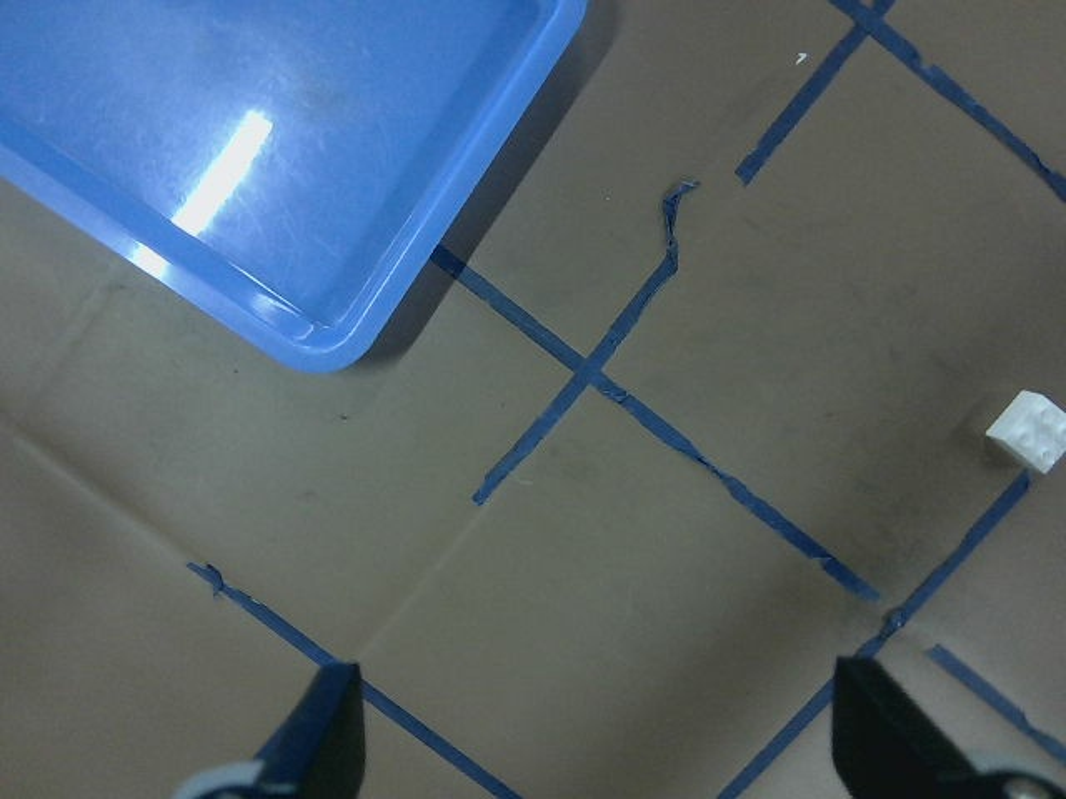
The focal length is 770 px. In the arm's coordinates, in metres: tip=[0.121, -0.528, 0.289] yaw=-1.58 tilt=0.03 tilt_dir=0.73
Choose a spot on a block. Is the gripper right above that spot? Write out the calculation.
Block: at (1030, 430)
Going straight down, the gripper lands at: (567, 453)
Gap right in the image ≈ 0.250 m
Gap up in the image ≈ 0.010 m
Image right, in the arm's axes = (cos(yaw), sin(yaw)) = (cos(-1.58), sin(-1.58)) = (-0.009, -1.000)
Image up, in the arm's axes = (-sin(yaw), cos(yaw)) = (1.000, -0.009)
Move = gap right × image right + gap up × image up = 0.250 × (-0.009, -1.000) + 0.010 × (1.000, -0.009) = (0.008, -0.250) m
Target = tip + move = (0.121, -0.528) + (0.008, -0.250) = (0.129, -0.778) m
Distance to move = √(0.008² + (-0.250)²) = 0.250 m
Lined up (within 0.02 m)? 0.250 ≥ 0.02, so no
